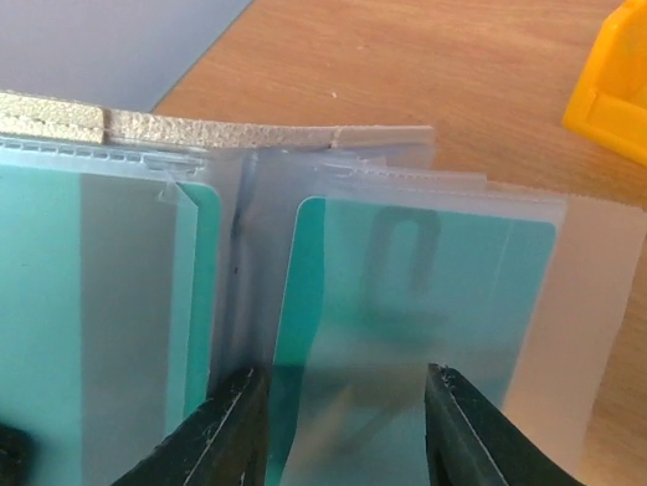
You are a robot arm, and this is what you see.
Q: How much farther away does the point at 206,27 sit than the point at 93,479?
A: 119.3 cm
B: 54.4 cm
C: 24.8 cm
D: 261.6 cm
A: B
Q: Camera distance of the point at 457,373?
A: 8.6 cm
B: 26.2 cm
C: 15.0 cm
A: A
Q: I'm wondering how far the point at 93,479 is from the point at 619,419.
A: 25.4 cm
B: 13.8 cm
A: A
Q: How far away from the viewer does the point at 261,374 sit?
A: 33.8 cm
B: 8.8 cm
C: 17.2 cm
D: 4.5 cm
A: B
Q: How far into the scene is the point at 80,321, counting from the camera?
A: 24.1 cm
B: 7.1 cm
C: 10.6 cm
D: 16.0 cm
A: B
Q: How much is the distance from the point at 206,27 to the point at 80,321?
A: 63.6 cm
B: 137.2 cm
A: A
Q: How far is the point at 619,419 from where the picture was taken?
A: 12.6 cm
B: 24.4 cm
A: B
Q: Could you check if the point at 473,72 is closer to the camera than 20 cm?
A: Yes
B: No
A: B
